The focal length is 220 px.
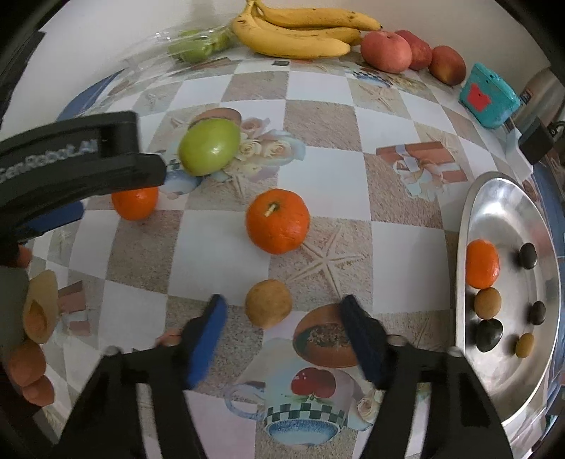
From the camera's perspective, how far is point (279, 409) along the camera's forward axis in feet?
0.339

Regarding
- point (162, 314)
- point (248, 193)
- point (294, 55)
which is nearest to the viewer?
point (162, 314)

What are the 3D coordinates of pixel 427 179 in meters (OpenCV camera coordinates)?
(0.125, -0.054, 0.150)

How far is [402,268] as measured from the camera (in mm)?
129

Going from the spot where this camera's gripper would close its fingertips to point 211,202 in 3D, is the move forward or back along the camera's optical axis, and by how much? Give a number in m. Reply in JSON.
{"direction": "forward", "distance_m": 0.019}

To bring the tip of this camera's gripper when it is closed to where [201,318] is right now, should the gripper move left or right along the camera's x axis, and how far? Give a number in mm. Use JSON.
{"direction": "left", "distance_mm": 37}

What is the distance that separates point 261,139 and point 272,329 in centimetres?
14.4

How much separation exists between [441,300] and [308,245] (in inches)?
4.20

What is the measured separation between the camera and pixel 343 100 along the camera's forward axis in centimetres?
17.7

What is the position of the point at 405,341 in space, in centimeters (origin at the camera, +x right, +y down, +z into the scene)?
(5.1, 4.0, 7.1)

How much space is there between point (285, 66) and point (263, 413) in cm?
33.5

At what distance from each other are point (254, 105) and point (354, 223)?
0.146 metres

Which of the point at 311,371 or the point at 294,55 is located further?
the point at 294,55

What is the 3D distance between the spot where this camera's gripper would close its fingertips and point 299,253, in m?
0.032

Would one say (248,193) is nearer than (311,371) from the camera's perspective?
No

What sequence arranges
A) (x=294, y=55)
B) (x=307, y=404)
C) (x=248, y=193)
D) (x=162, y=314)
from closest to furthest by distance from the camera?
(x=307, y=404)
(x=162, y=314)
(x=248, y=193)
(x=294, y=55)

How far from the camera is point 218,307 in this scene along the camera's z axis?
10.1cm

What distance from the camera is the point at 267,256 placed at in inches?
5.31

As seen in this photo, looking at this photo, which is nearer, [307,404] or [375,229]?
[307,404]

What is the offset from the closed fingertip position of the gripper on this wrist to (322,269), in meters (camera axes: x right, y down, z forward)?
(0.024, -0.020, 0.002)

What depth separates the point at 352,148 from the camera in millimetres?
159

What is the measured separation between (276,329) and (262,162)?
4.66 inches

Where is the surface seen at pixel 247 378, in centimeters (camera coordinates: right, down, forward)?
(-2.0, 8.2, 11.1)

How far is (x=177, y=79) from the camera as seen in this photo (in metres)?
0.207

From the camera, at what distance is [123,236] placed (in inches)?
5.63

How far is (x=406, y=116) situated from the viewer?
6.80 inches

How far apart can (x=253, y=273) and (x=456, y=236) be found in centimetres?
16.2
